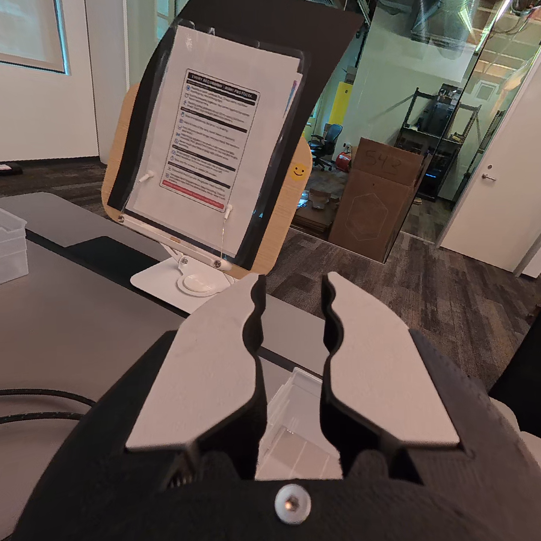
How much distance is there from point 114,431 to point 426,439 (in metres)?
0.067

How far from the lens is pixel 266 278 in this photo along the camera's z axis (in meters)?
2.153

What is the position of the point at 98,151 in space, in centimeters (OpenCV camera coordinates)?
(-177.0, -122.6, 350.9)

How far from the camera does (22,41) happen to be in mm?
2729

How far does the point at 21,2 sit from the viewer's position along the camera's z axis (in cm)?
265.2

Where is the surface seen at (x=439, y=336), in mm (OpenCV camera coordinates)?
(1173, 460, 1942)

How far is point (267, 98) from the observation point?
0.453 meters

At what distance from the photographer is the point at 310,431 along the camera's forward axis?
387mm

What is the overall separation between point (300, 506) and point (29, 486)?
397 millimetres

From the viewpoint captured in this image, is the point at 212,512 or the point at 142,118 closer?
the point at 212,512

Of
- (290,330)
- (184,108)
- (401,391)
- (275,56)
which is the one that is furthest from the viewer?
(290,330)

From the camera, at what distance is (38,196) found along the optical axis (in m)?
0.857

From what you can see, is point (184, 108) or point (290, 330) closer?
point (184, 108)

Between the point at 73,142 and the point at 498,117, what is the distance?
4.922 meters

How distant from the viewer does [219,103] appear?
1.580ft

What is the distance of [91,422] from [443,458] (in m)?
0.075

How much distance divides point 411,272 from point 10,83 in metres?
3.675

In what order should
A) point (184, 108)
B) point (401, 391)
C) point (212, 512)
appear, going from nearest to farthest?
1. point (212, 512)
2. point (401, 391)
3. point (184, 108)

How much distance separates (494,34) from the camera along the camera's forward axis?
12.043 ft

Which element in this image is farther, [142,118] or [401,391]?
[142,118]

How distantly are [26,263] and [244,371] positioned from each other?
0.643 meters

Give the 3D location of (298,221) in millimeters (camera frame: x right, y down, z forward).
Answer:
(314, -478, 3133)

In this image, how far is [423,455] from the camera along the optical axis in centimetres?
5.5
